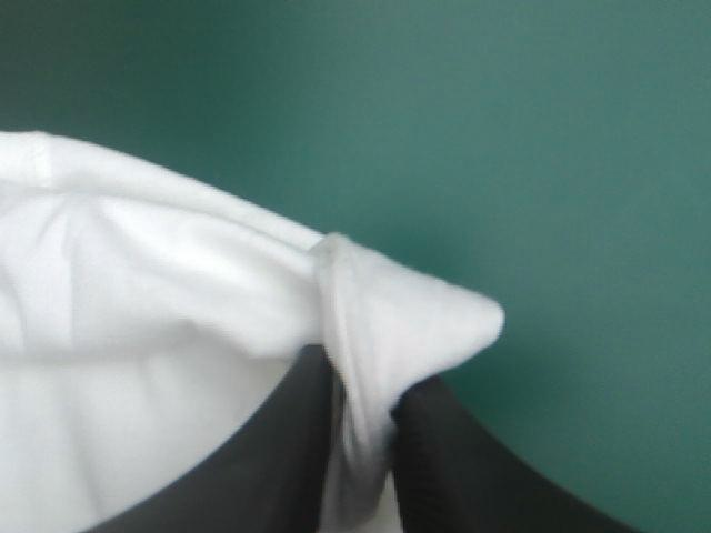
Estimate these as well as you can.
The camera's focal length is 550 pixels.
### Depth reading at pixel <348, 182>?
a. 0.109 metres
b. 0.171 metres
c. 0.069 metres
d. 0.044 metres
b

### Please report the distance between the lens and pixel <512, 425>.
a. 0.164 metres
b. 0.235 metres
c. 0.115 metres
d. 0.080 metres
a

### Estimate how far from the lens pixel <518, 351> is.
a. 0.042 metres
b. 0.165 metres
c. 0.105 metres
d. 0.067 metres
b

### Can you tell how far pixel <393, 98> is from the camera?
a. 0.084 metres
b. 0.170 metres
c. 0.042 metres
b

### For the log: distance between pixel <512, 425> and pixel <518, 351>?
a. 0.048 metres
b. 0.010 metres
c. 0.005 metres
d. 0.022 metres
d

